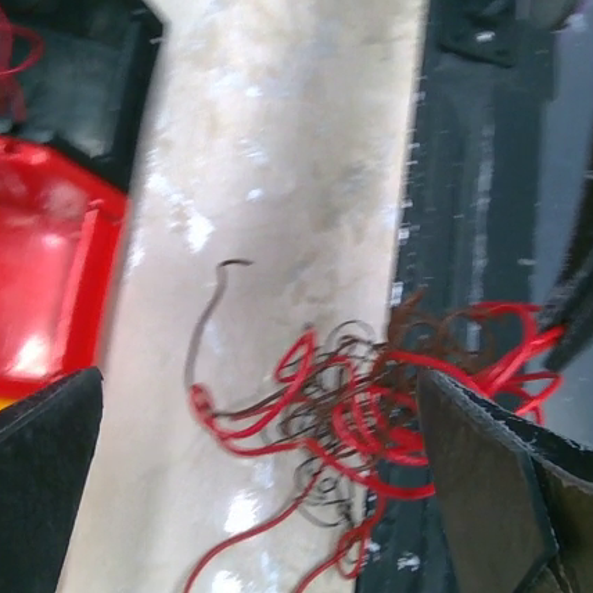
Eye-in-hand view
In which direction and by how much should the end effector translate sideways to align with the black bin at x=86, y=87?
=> Left: 12.1 centimeters.
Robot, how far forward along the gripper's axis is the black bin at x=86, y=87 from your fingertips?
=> 25.3 centimeters.
